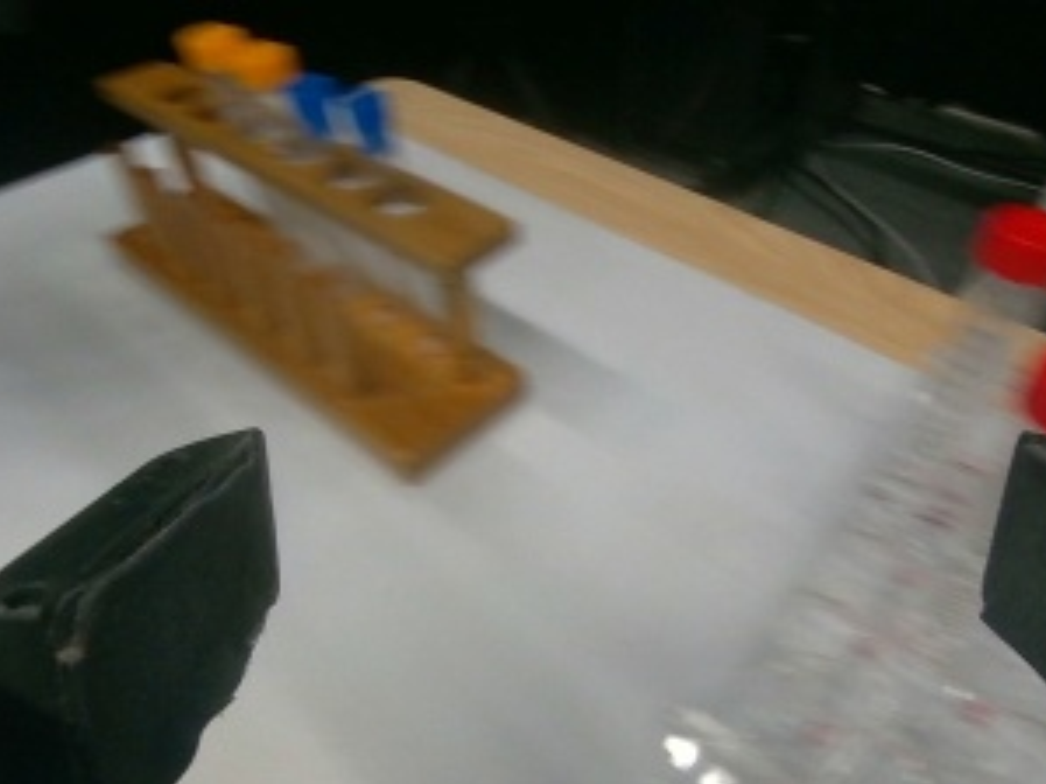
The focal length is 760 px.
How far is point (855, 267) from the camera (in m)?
0.431
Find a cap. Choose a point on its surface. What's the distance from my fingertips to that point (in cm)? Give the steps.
Where the fingertips would meet: at (611, 463), depth ~ 11.2 cm
Cap: at (1033, 246), depth ~ 18.4 cm
Ahead = object depth - fingertip depth = 18.4 - 11.2 = 7.2 cm
Right of the fingertips ~ 10.9 cm
Down from the fingertips ~ -4.8 cm
Straight-line distance = sqrt(ahead**2 + right**2 + down**2) = sqrt(7.2**2 + 10.9**2 + (-4.8)**2) = 13.9 cm
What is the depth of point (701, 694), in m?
0.236
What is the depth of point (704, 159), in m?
1.704
